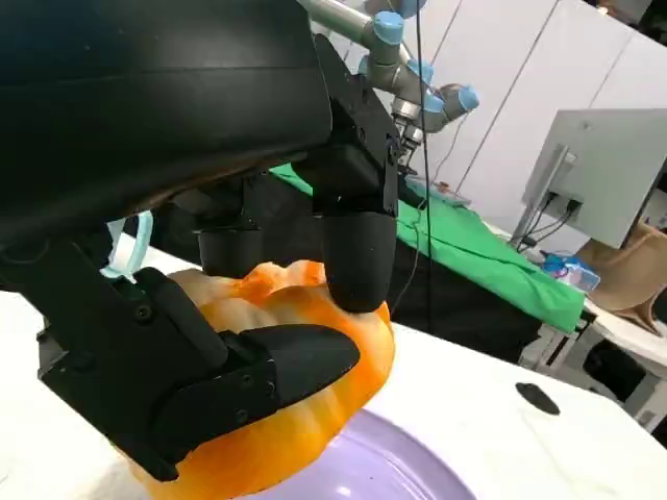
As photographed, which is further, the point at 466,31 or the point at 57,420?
the point at 466,31

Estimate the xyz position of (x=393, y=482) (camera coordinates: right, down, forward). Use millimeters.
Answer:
(37, 158, 278)

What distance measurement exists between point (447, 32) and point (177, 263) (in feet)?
6.119

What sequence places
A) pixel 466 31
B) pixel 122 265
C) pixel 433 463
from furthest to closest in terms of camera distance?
pixel 466 31 > pixel 122 265 > pixel 433 463

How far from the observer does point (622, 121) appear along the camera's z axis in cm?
110.0

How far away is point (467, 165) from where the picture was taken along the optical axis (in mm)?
2063

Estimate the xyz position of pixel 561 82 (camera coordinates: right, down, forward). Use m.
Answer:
(1.063, -0.811, 1.942)

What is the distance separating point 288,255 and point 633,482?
55.0 centimetres

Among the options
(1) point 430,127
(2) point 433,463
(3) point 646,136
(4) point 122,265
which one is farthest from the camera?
(1) point 430,127

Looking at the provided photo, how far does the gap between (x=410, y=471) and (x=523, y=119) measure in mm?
2077

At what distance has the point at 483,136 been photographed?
2022mm

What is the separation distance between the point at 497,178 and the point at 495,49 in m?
0.609

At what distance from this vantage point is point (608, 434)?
517 mm

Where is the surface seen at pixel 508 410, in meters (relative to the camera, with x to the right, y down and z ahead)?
(0.195, 0.184, 0.469)

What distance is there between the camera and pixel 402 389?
42.1 cm

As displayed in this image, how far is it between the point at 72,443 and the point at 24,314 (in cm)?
12.9

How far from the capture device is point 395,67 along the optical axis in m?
1.048

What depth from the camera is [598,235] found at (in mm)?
1101

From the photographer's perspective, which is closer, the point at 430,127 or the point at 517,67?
the point at 430,127

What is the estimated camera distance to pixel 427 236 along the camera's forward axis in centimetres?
73.0

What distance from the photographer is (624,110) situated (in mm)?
1100

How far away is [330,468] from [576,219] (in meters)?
1.195

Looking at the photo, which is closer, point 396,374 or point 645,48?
point 396,374
